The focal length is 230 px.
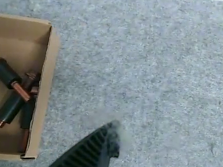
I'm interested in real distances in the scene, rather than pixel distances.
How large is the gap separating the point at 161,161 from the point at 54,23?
0.236 meters

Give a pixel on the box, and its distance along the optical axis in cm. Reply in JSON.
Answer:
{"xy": [44, 85], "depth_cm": 27.5}

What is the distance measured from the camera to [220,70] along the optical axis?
317mm

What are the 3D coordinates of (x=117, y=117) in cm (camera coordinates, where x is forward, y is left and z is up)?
(29.2, -0.8, -4.3)

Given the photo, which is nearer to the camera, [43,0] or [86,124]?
[86,124]

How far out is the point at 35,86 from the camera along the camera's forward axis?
0.950 ft

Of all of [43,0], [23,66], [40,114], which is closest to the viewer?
[40,114]

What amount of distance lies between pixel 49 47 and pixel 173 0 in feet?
0.669

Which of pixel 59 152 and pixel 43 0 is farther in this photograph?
pixel 43 0

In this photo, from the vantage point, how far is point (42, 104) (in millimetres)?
280

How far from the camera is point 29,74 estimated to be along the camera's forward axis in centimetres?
29.6

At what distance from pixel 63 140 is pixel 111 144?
18.3 centimetres

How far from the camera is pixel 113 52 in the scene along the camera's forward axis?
0.321m

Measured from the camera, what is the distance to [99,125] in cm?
28.8

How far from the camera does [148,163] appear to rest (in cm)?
27.4

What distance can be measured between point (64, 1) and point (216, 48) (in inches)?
9.24

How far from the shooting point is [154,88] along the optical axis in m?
0.305

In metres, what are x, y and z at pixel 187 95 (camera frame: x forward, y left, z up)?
(0.303, -0.104, -0.017)
